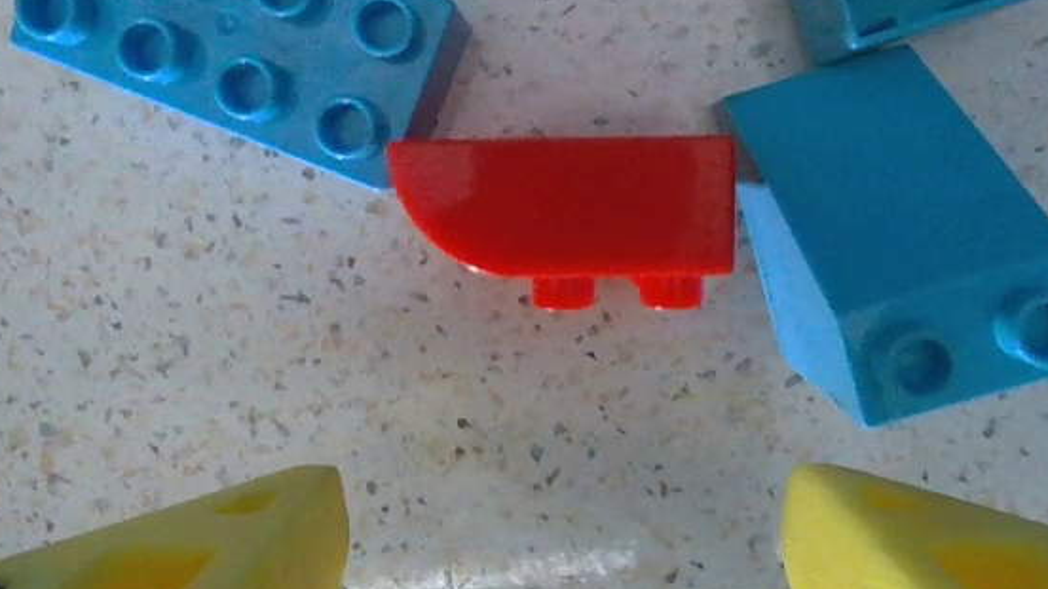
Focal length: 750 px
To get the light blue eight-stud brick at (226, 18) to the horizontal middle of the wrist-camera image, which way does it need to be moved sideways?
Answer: Right.
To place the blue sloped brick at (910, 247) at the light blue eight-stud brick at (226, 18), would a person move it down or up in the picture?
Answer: Up.
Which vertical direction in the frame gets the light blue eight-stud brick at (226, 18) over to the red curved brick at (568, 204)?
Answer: Down.
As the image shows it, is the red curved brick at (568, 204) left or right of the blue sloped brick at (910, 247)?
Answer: Left.
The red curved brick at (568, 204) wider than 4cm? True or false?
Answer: False.
